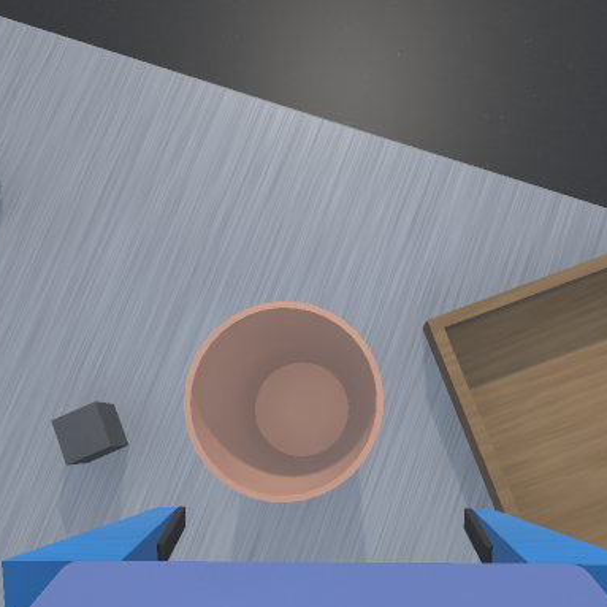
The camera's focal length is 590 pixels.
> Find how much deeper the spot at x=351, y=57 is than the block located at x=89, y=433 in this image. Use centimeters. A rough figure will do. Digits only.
86
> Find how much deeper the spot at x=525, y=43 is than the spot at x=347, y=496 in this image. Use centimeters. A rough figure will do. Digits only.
83
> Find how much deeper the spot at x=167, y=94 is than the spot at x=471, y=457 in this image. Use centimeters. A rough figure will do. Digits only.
7
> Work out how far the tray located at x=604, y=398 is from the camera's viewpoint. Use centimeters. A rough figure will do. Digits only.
34
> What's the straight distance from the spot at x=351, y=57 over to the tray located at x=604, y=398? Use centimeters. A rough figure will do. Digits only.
102
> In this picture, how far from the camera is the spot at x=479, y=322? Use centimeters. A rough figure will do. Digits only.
36
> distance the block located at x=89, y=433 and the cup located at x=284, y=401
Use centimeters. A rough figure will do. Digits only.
11
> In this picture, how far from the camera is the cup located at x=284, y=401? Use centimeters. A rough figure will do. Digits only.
36
